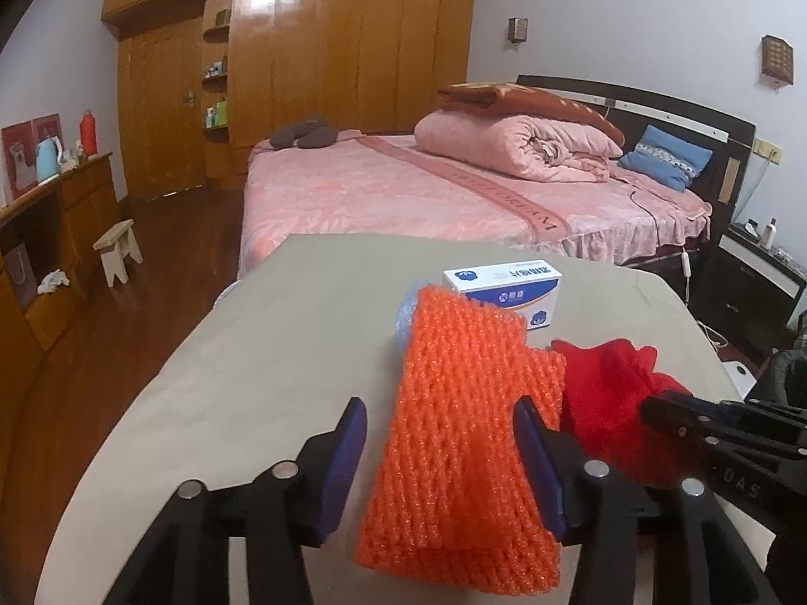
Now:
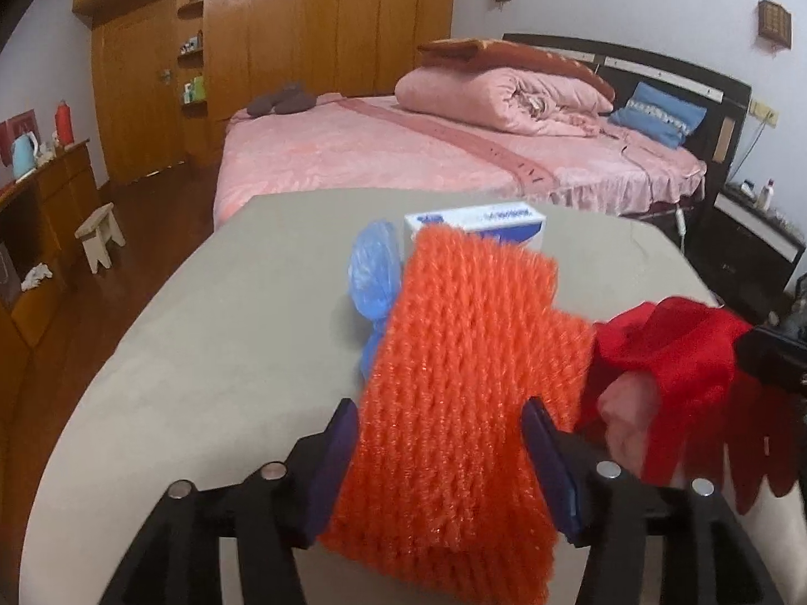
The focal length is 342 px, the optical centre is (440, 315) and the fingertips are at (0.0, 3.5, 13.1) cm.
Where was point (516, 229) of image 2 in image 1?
[536, 285]
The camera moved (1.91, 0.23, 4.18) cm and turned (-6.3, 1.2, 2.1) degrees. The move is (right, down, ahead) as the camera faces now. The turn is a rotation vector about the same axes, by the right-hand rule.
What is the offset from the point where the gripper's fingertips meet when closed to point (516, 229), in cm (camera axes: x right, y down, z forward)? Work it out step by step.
Same point in image 1: (536, 285)
Lens distortion: too large to triangulate
Depth: about 23.8 cm
Right of the camera: about 5.5 cm
Down from the camera: about -6.2 cm
From the fingertips = (right, down, depth) - fingertips = (5.5, -6.2, 23.8) - (0.0, 3.5, 13.1) = (5.5, -9.7, 10.7) cm
Between the fingers? no
